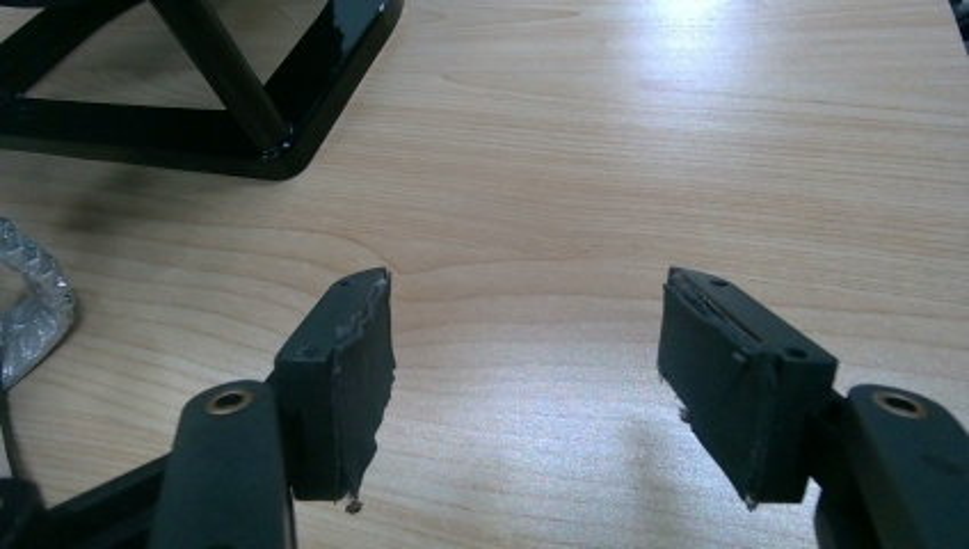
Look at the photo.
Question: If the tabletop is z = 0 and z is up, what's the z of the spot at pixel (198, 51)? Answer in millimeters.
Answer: 58 mm

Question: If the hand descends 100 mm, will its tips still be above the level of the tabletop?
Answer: no

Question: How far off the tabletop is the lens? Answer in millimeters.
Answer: 149 mm

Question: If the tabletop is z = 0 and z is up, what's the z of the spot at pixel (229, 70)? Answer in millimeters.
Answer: 48 mm

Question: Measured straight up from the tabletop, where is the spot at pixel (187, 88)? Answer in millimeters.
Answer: 0 mm

